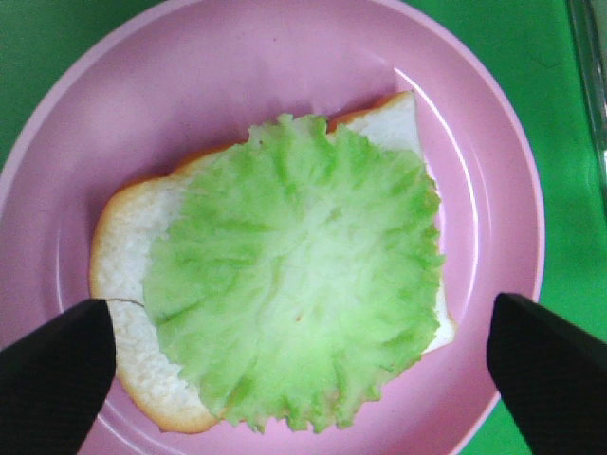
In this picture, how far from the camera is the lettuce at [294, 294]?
174 mm
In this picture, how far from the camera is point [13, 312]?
146 mm
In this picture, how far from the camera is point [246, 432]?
194 mm
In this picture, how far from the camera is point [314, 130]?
169 mm
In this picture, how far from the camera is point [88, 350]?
106 mm
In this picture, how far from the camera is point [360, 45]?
182 mm
